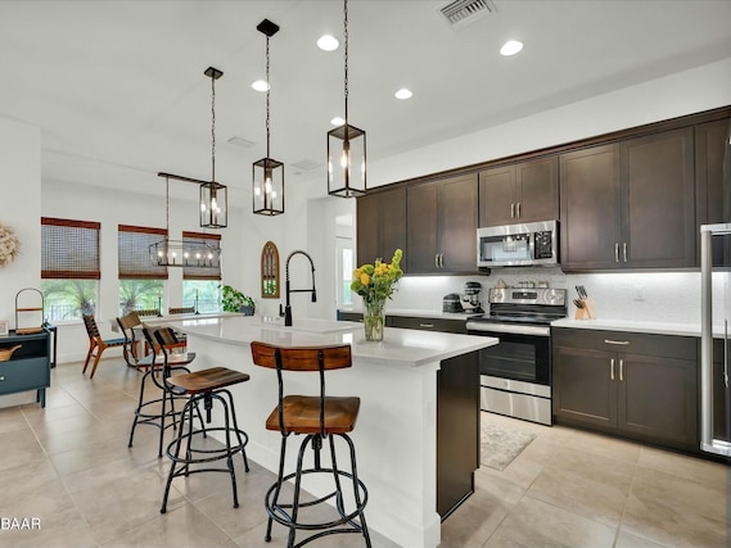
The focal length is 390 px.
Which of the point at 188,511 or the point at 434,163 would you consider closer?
the point at 188,511

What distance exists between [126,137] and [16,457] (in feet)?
11.4

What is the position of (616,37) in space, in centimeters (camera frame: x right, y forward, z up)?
(176, 283, 167)

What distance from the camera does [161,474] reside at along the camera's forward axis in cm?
263

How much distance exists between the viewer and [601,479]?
2.66 metres

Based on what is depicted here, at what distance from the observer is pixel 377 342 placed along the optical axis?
2.31 metres

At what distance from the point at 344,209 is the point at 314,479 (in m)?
4.68

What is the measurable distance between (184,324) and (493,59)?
333 centimetres

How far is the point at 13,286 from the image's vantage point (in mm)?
4074

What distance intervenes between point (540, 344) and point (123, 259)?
6.91 metres

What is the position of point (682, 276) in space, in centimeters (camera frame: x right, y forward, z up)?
(269, 344, -2)

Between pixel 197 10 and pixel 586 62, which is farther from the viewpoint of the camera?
pixel 586 62

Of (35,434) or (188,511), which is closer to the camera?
(188,511)

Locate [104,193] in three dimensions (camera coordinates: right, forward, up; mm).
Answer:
(-4631, 6714, 1434)

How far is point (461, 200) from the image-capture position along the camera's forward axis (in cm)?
450

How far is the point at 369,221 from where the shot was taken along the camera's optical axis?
215 inches

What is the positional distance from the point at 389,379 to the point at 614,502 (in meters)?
1.62

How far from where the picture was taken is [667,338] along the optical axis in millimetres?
3072

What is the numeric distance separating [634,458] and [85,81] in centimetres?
533

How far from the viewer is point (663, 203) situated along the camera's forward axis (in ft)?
10.7

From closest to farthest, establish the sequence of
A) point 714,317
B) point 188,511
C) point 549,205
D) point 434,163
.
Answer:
point 188,511 < point 714,317 < point 549,205 < point 434,163

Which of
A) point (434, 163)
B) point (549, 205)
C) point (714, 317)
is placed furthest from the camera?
point (434, 163)

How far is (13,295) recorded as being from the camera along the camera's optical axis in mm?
4074
